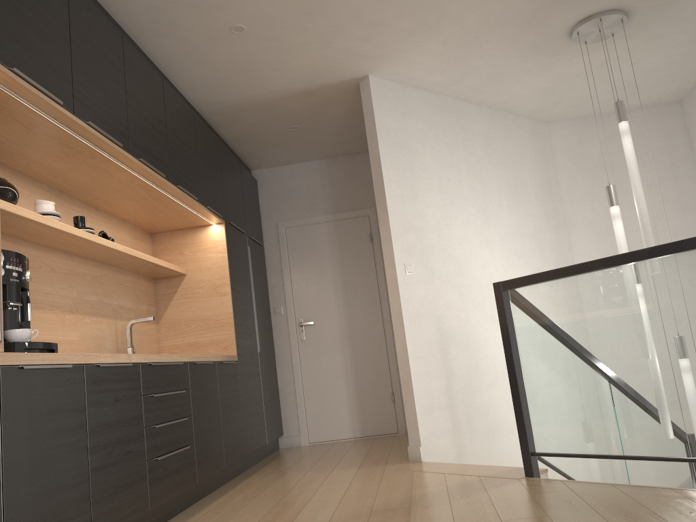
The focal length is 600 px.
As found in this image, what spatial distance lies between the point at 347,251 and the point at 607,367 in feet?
10.9

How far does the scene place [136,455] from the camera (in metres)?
2.78

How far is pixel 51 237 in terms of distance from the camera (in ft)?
10.3

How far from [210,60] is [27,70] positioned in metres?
1.66

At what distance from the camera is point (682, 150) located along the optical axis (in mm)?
5573

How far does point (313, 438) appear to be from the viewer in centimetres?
556

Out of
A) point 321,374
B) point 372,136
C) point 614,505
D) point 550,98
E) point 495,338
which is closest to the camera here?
point 614,505

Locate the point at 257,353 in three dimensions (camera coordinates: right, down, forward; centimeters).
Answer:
(-76, 79, 511)

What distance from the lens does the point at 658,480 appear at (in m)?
3.80

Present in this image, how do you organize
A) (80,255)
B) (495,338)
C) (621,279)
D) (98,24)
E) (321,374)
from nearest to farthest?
1. (621,279)
2. (98,24)
3. (80,255)
4. (495,338)
5. (321,374)

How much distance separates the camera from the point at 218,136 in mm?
5050

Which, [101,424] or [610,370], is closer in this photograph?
[101,424]

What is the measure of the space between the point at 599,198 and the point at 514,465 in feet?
8.61

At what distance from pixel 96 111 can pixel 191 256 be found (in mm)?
1936

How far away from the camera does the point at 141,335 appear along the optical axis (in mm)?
4317

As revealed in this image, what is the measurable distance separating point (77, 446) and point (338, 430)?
3458 mm

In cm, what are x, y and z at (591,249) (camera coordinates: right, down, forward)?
(224, -10, 553)

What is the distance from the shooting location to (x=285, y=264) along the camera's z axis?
5840 mm

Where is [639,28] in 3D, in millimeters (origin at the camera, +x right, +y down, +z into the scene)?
(2016, -1611, 4172)

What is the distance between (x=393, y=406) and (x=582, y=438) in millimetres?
2802

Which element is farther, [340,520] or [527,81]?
[527,81]

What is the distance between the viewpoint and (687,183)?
217 inches

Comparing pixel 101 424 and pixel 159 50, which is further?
pixel 159 50
